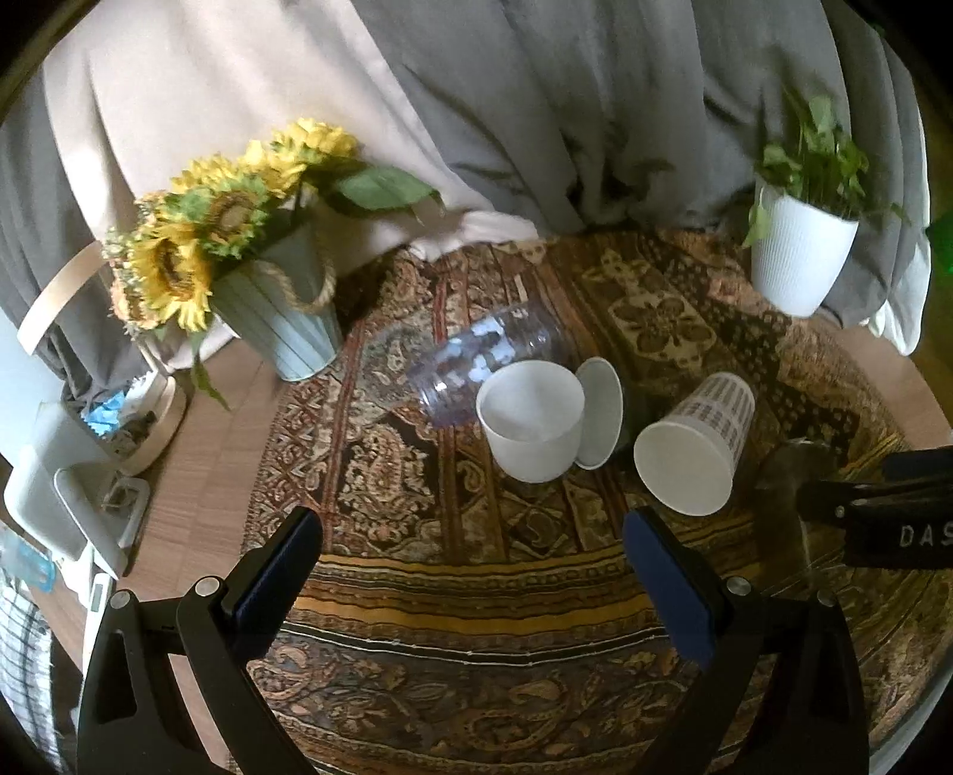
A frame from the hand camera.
viewer distance to the plain white cup seen at [530, 407]:
9 inches
the white ribbed plant pot seen at [299, 343] camera distance:
14 inches
